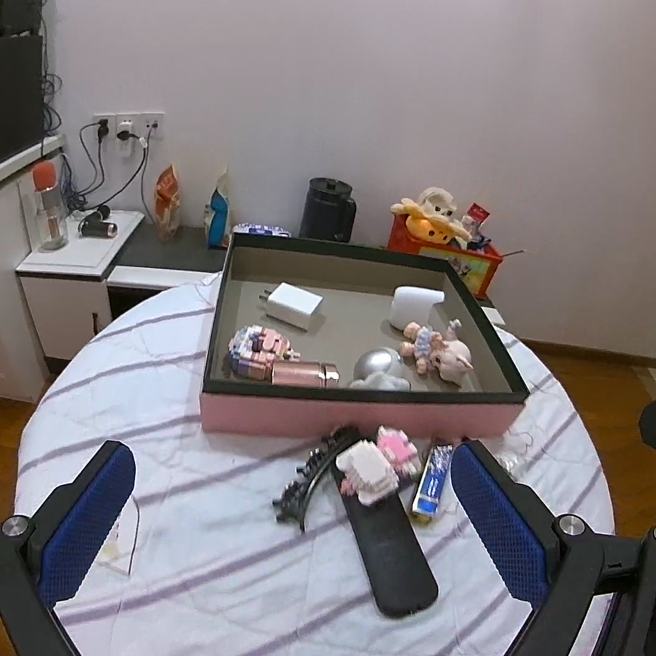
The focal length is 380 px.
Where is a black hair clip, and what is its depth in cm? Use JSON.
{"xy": [290, 506], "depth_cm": 25.0}
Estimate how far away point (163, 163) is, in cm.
111.9
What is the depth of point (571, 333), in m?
1.601
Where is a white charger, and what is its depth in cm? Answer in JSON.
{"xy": [290, 304], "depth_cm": 39.9}
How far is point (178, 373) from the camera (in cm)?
34.0
